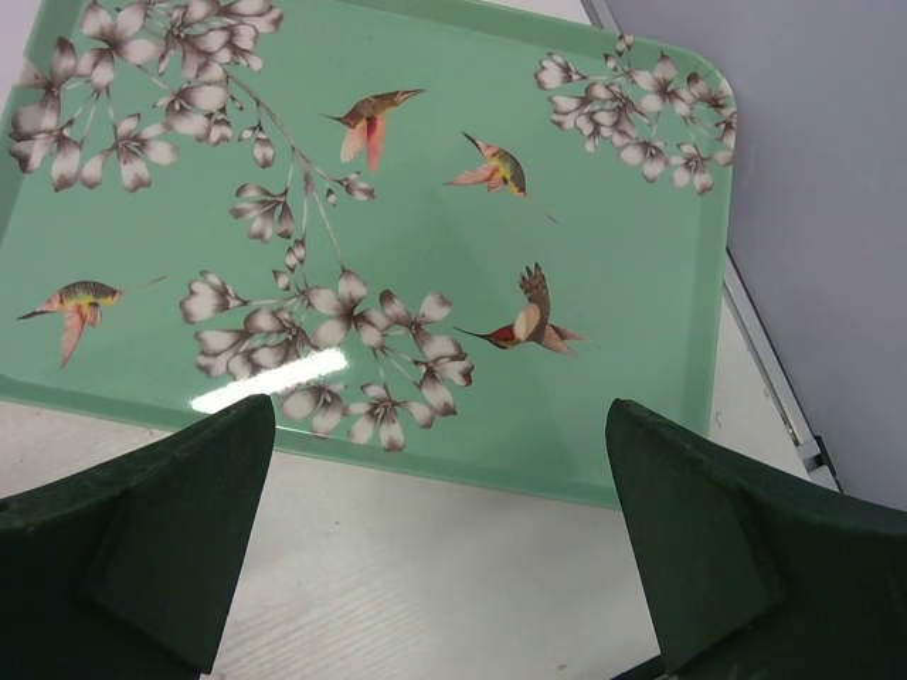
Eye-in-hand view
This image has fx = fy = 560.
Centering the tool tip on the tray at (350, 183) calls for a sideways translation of 6.0 centimetres to the left.
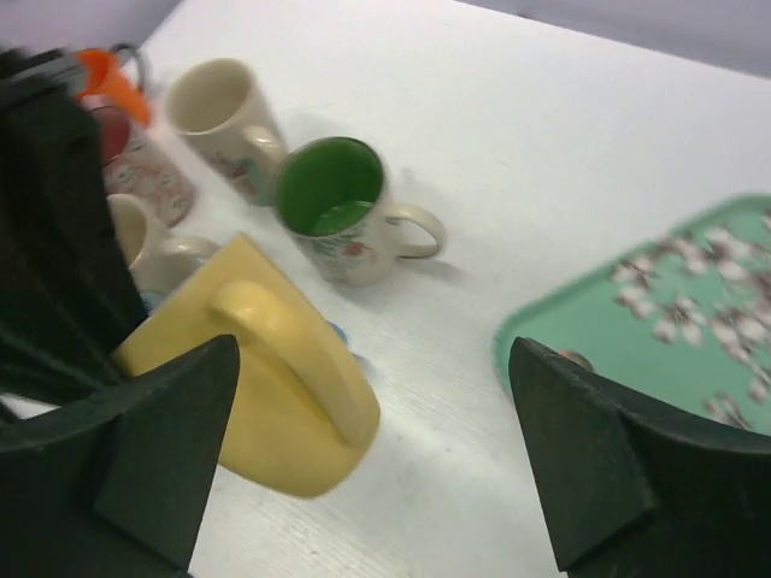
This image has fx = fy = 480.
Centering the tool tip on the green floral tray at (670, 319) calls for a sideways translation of 25.2 centimetres to the right.
